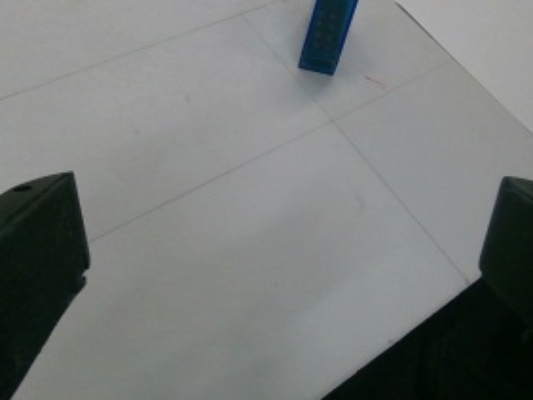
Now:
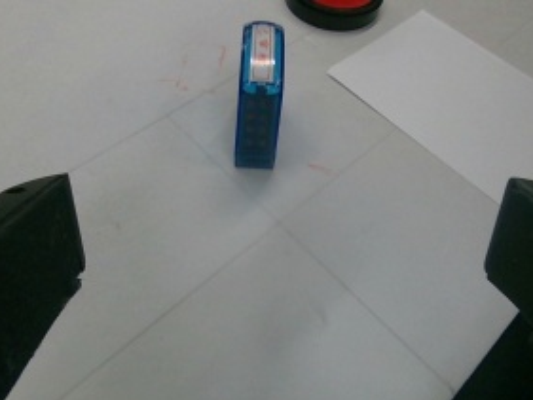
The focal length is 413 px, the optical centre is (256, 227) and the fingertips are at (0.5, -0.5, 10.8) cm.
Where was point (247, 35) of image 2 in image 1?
out of view
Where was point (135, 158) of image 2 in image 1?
[208, 45]
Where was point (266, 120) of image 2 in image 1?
[335, 29]
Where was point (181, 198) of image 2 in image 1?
[246, 85]
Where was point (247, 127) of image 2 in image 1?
[316, 33]
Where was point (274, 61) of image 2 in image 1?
out of view
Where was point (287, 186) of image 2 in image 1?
[344, 92]
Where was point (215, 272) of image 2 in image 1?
[269, 150]
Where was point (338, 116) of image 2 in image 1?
[400, 41]
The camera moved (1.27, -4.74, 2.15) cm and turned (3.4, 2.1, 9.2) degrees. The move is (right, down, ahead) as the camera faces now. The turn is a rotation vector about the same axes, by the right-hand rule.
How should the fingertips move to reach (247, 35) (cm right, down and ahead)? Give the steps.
In image 1: out of view, so can't triangulate
Depth by eye ≈ 19.1 cm
Right of the camera = (x - centre x) × depth / focal length = (247 - 256) × 19.1 / 413 = -0.4 cm
Down from the camera = (y - centre y) × depth / focal length = (35 - 227) × 19.1 / 413 = -8.9 cm
From the fingertips = (right, down, depth) - fingertips = (-0.4, -8.9, 19.1) - (0.5, -0.5, 10.8) = (-0.9, -8.4, 8.3) cm
Between the fingers? no
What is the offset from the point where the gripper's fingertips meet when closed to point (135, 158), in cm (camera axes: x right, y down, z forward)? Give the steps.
In image 1: (208, 45)
Lens distortion: small
Corrected for the turn = (208, 45) rotated by (-3.4, -2.1, -9.2) degrees = (168, 83)
Shift in y = 83 - 158 = -75 px
Pixels from centre = 83 - 227 = -144 px
Depth = (focal length × move down - pixels from centre × move ahead) / shift = (413 × (-4.74) - (-144) × 2.15) / (-75) = (-1957.62 - (-309.6)) / (-75) = -1648.02 / (-75) = 22.0 cm
Right of the camera = (x - centre x) × depth / focal length = (135 - 256) × 22.0 / 413 = -6.4 cm
Down from the camera = (y - centre y) × depth / focal length = (158 - 227) × 22.0 / 413 = -3.7 cm
From the fingertips = (right, down, depth) - fingertips = (-6.4, -3.7, 22.0) - (0.5, -0.5, 10.8) = (-6.9, -3.2, 11.2) cm
Between the fingers? no
